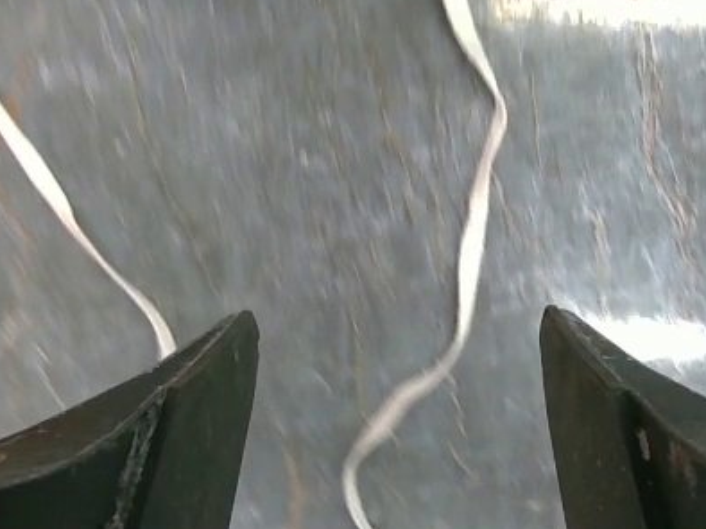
Prompt: Depth estimate for point (33, 153), please. No need to be exact. Reply in plain English.
Response: 27 cm from the camera.

Prompt: Estimate the distance that separates point (11, 330) and point (292, 18). No need to be exact. Reply in plain English.
Response: Estimated: 16 cm.

Prompt: which of point (24, 250) and point (158, 452) does the camera see from farther away
Reply in plain English.
Response: That would be point (24, 250).

